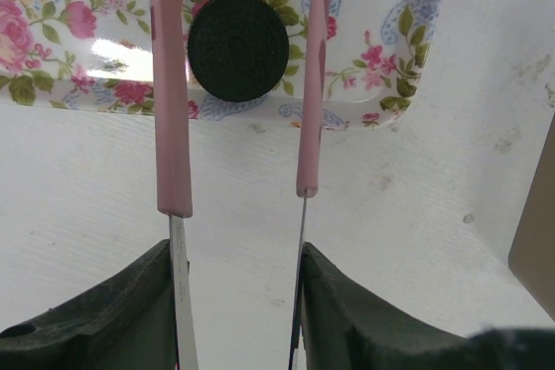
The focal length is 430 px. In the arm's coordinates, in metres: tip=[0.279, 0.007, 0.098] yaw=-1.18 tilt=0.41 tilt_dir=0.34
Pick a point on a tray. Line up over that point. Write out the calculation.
Tray: pixel (14, 46)
Going straight down, the gripper lands at: (240, 153)
Offset right in the picture ≈ -0.105 m
Offset up in the picture ≈ 0.056 m
Picture right, in the arm's axes = (cos(yaw), sin(yaw)) = (cos(-1.18), sin(-1.18)) = (0.381, -0.925)
Picture up, in the arm's axes = (-sin(yaw), cos(yaw)) = (0.925, 0.381)
Move = offset right × picture right + offset up × picture up = -0.105 × (0.381, -0.925) + 0.056 × (0.925, 0.381) = (0.012, 0.118) m
Goal = tip + move = (0.279, 0.007) + (0.012, 0.118) = (0.291, 0.125) m
Length of the move = √(0.012² + 0.118²) = 0.119 m
Lined up before the move (within 0.02 m)? 0.119 ≥ 0.02, so no
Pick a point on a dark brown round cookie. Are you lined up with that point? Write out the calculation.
Dark brown round cookie: pixel (238, 46)
Going straight down, the gripper lands at: (240, 153)
Offset right in the picture ≈ 0.000 m
Offset up in the picture ≈ 0.057 m
Picture right, in the arm's axes = (cos(yaw), sin(yaw)) = (cos(-1.18), sin(-1.18)) = (0.381, -0.925)
Picture up, in the arm's axes = (-sin(yaw), cos(yaw)) = (0.925, 0.381)
Move = offset right × picture right + offset up × picture up = 0.000 × (0.381, -0.925) + 0.057 × (0.925, 0.381) = (0.053, 0.022) m
Goal = tip + move = (0.279, 0.007) + (0.053, 0.022) = (0.332, 0.029) m
Length of the move = √(0.053² + 0.022²) = 0.057 m
Lined up (within 0.02 m)? 0.057 ≥ 0.02, so no
